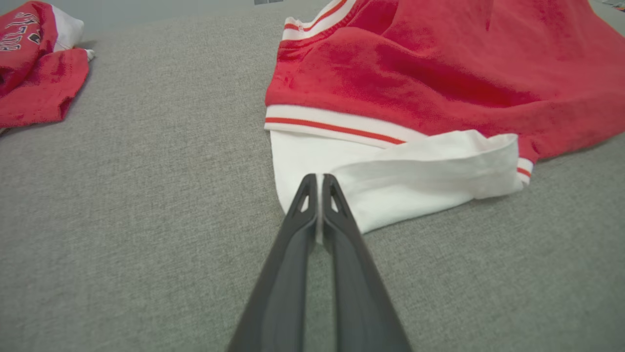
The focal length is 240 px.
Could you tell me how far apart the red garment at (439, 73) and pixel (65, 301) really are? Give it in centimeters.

22.4 centimeters

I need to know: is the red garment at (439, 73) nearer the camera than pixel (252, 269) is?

No

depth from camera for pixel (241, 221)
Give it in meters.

0.124 meters

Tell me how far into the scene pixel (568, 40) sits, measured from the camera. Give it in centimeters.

21.3 centimeters

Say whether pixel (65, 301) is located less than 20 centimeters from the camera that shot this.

Yes

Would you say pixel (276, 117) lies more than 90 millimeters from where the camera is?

Yes

